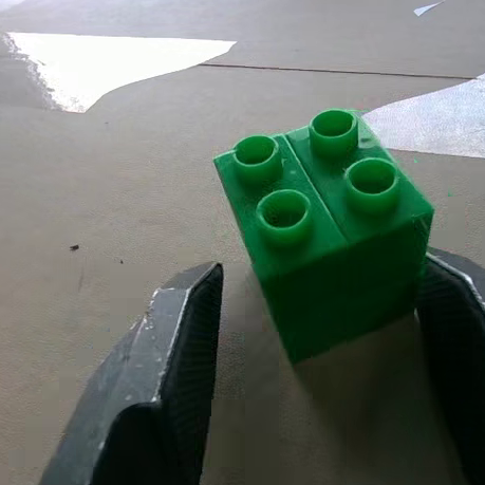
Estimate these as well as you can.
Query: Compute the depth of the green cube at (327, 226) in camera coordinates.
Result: It's 7.9 cm away.
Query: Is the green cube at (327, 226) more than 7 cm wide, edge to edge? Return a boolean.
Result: false
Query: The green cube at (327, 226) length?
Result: Estimated 5.0 cm.
